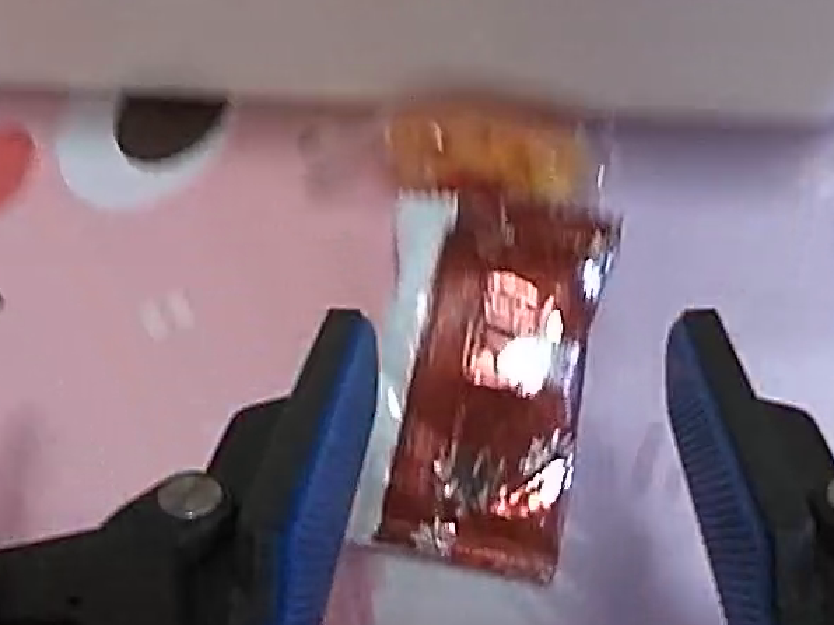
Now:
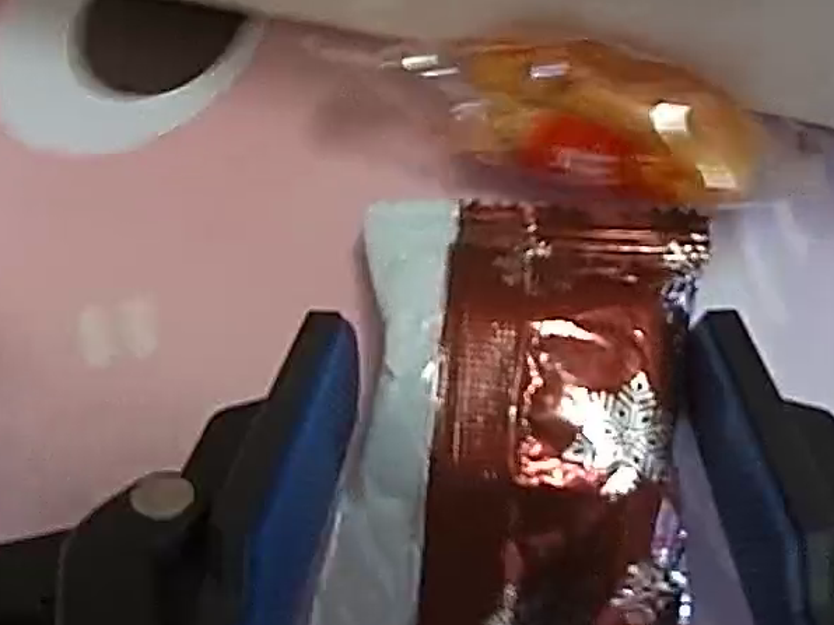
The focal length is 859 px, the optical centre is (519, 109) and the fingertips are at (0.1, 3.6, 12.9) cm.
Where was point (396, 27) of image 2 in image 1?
[327, 99]
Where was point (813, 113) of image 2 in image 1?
[611, 113]
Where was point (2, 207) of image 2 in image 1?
[82, 251]
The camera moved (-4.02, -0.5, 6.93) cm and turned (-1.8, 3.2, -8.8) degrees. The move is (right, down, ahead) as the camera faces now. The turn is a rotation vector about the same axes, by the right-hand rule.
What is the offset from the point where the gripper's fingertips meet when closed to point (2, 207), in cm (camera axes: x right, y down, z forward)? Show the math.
In image 1: (82, 251)
Lens distortion: large, but it has little effect on this depth
Corrected for the turn = (82, 251) rotated by (1.8, -3.2, 8.8) degrees = (6, 154)
Shift in y = 154 - 207 = -53 px
Pixels from centre = 154 - 109 = 45 px
Depth = (focal length * move down - pixels from centre * move ahead) / shift = (859 * (-0.5) - 45 * 6.93) / (-53) = (-429.5 - 311.85) / (-53) = -741.35 / (-53) = 14.0 cm
Right of the camera: about -9.8 cm
Down from the camera: about 1.9 cm
Offset = (right, down, depth) - fingertips = (-9.8, 1.9, 14.0) - (0.1, 3.6, 12.9) = (-9.9, -1.7, 1.1) cm
If I closed now, would that point be between the fingertips? no
